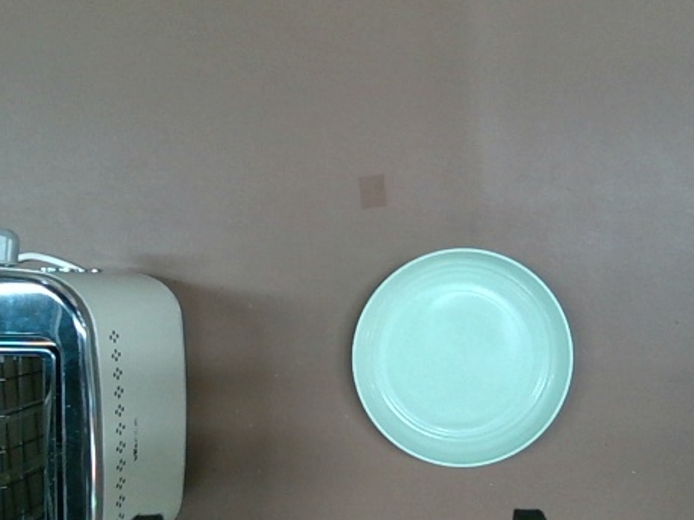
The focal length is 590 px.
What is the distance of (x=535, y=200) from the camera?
545 millimetres

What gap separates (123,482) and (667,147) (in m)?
0.544

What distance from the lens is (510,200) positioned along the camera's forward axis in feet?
1.794

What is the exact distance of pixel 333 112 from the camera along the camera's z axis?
56.4cm

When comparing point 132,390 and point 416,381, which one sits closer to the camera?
point 132,390

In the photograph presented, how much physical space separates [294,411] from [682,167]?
17.03 inches

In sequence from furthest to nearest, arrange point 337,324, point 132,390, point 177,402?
point 337,324 > point 177,402 > point 132,390

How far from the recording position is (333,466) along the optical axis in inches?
21.74

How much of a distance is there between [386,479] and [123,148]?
1.330 feet

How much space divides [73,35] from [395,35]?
30.7cm

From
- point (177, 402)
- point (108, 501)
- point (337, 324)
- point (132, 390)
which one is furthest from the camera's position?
point (337, 324)

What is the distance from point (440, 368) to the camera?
0.539m

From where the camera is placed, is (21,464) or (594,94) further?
(594,94)

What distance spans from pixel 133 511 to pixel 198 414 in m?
0.137

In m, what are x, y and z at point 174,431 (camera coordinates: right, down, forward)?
(-0.151, 0.152, 0.514)

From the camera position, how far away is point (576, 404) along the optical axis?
0.534 metres

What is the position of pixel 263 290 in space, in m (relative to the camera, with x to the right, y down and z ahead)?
(-0.079, 0.030, 0.564)

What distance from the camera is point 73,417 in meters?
0.386

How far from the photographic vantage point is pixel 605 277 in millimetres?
537

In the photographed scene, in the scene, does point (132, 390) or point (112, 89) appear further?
point (112, 89)

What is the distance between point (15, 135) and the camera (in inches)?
23.22

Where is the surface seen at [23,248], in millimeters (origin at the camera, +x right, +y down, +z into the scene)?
(-313, -10, 585)

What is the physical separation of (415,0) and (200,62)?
0.690 ft
